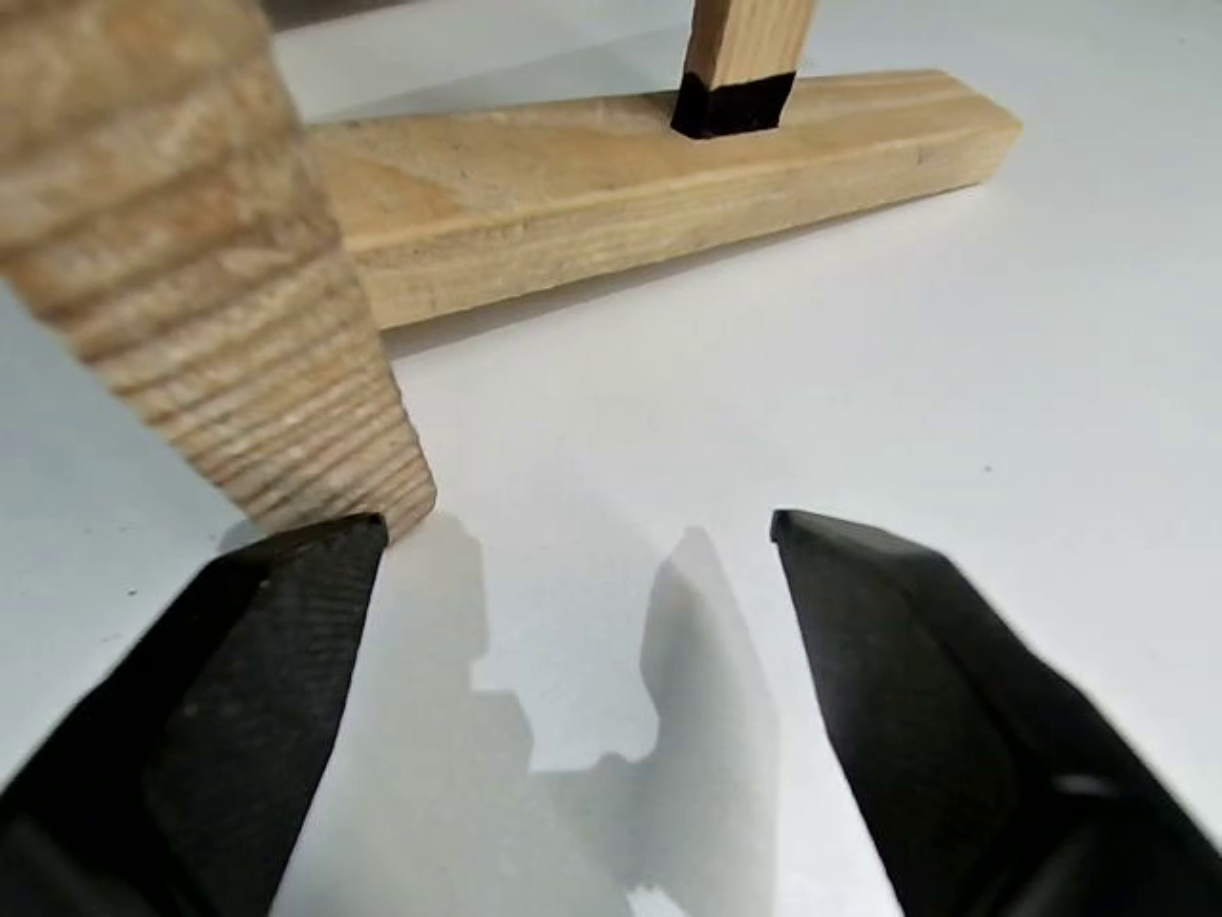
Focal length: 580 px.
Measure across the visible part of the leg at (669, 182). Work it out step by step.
Real size ≈ 4.4 cm
Edge pixels: (660, 91), (677, 258)
Size in the image = √((677 - 660)² + (258 - 91)²) = 168 px
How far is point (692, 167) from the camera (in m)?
0.13
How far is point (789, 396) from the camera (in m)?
0.14
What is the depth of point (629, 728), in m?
0.10
